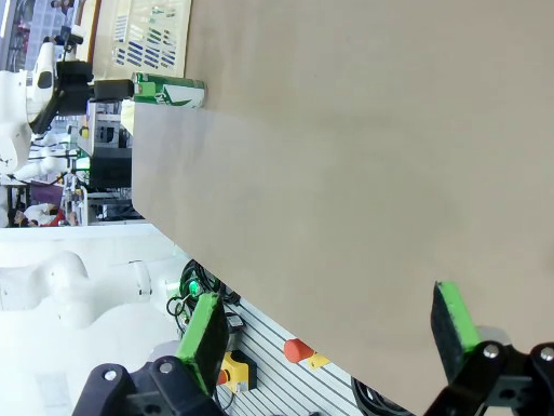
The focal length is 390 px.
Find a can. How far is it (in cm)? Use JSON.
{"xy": [151, 89], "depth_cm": 57.0}
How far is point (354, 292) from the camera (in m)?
0.376
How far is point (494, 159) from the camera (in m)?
0.258
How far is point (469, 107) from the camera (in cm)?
27.4
